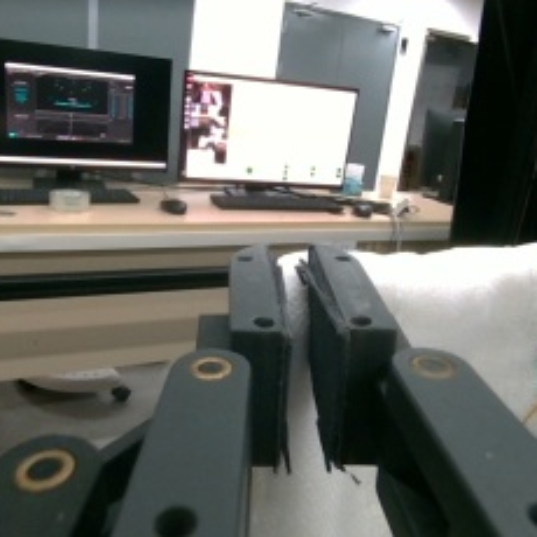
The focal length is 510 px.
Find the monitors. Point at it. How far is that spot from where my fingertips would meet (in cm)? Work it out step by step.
Where the fingertips would meet: pixel (279, 292), depth ≈ 11.4 cm
Monitors: pixel (155, 110), depth ≈ 162.7 cm
Forward = object depth − fingertip depth = 162.7 − 11.4 = 151.3 cm
Right of the fingertips ≈ -27.1 cm
Down from the fingertips ≈ -48.5 cm
Total distance = √(forward² + right² + down²) = √(151.3² + (-27.1)² + (-48.5)²) = 161.2 cm
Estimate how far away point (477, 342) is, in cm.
14.6
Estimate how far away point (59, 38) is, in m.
1.66
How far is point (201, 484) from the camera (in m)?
0.05
